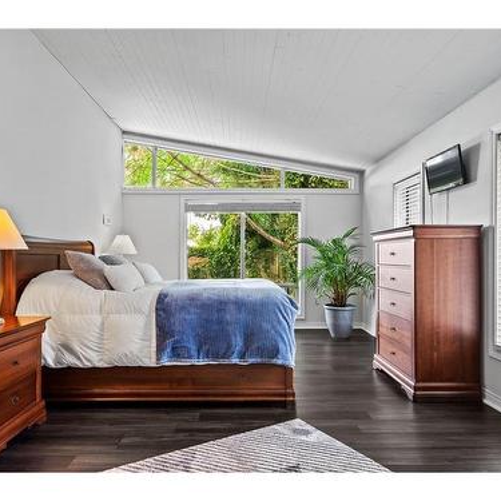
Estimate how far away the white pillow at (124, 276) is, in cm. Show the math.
Opposite edges: (105, 277), (142, 277)
Real size ≈ 28.3 cm
Size in pixels = 142 − 105 = 37 px
Focal length ≈ 420 px
Depth = focal length × real size / size in pixels = 420 × 28.3 / 37 = 321.2 cm
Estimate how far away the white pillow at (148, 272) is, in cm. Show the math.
Opposite edges: (133, 263), (162, 280)
Real size ≈ 35.1 cm
Size in pixels = √((162 − 133)² + (280 − 263)²) = 34 px
Depth = focal length × real size / size in pixels = 420 × 35.1 / 34 = 433.6 cm
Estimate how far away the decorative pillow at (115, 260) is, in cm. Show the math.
Opposite edges: (98, 259), (129, 260)
Real size ≈ 29.2 cm
Size in pixels = √((129 − 98)² + (260 − 259)²) = 31 px
Depth = focal length × real size / size in pixels = 420 × 29.2 / 31 = 395.6 cm
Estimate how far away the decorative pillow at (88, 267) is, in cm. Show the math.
Opposite edges: (65, 258), (112, 288)
Real size ≈ 43.4 cm
Size in pixels = √((112 − 65)² + (288 − 258)²) = 56 px
Depth = focal length × real size / size in pixels = 420 × 43.4 / 56 = 325.5 cm
